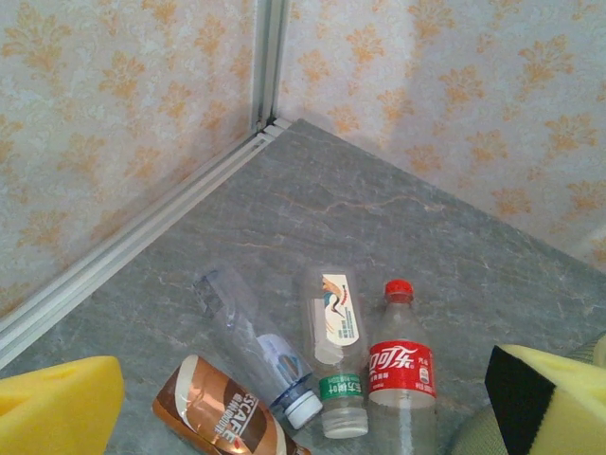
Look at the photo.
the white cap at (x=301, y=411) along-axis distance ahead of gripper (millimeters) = 153
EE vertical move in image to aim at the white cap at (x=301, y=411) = down
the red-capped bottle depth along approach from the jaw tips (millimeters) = 171
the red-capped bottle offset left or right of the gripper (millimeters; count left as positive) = -90
